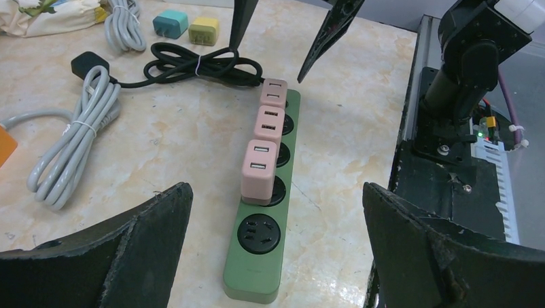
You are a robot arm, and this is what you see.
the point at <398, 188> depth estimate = 326 mm
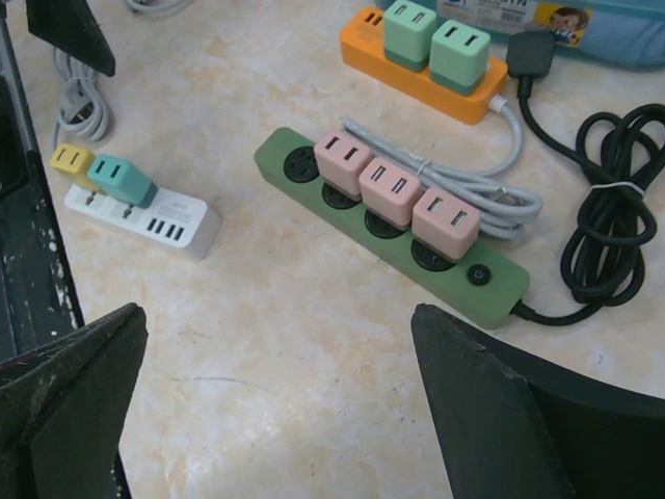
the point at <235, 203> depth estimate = 422 mm
